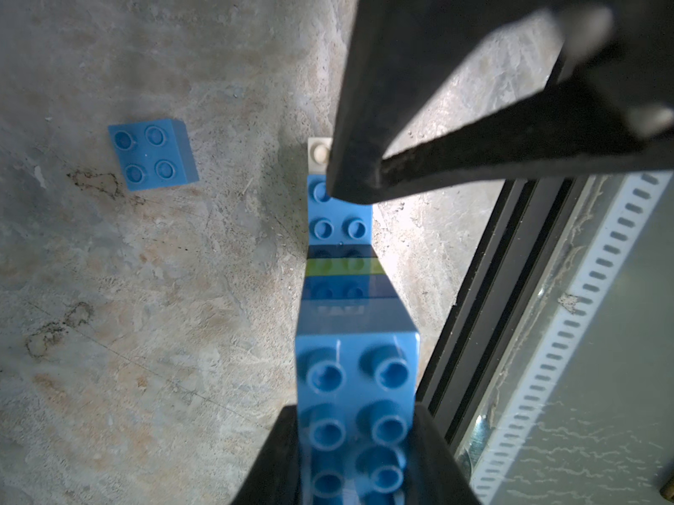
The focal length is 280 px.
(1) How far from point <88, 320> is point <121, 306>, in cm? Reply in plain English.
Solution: approx 2.4cm
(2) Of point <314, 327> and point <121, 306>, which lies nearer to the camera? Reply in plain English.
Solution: Should be point <314, 327>.
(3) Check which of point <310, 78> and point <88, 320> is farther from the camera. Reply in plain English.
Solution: It would be point <88, 320>.
